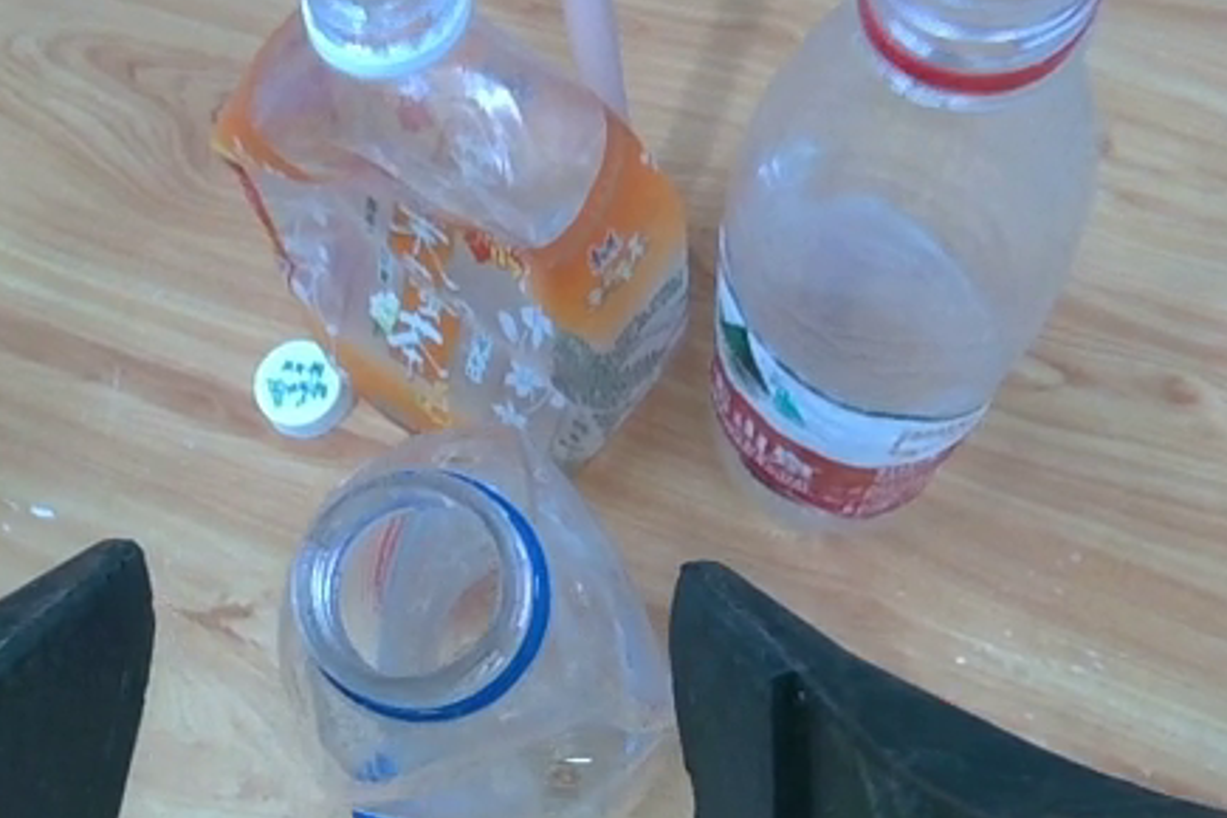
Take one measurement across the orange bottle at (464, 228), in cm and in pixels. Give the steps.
Real size: about 12.0 cm
Edge pixels: (282, 27), (631, 411)
Apparent size = sqrt((631 - 282)^2 + (411 - 27)^2) = 519 px
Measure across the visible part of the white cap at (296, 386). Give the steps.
Real size: about 3.2 cm
Edge pixels: (266, 356), (334, 424)
Apparent size = sqrt((334 - 266)^2 + (424 - 356)^2) = 96 px
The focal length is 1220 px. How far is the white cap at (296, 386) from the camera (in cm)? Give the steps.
Depth = focal length * real size / apparent size = 1220 * 3.2 / 96 = 40.7 cm
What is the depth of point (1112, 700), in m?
0.329
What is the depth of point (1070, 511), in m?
0.346
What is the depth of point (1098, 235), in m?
0.370
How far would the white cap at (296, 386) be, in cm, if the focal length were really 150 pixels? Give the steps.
Depth = focal length * real size / apparent size = 150 * 3.2 / 96 = 5.0 cm
